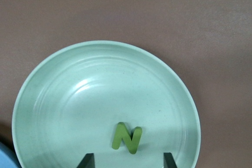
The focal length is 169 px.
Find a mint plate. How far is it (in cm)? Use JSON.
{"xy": [57, 106], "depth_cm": 19.4}
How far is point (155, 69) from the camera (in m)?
0.17
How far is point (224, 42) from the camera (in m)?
0.18
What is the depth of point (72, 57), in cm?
17.3
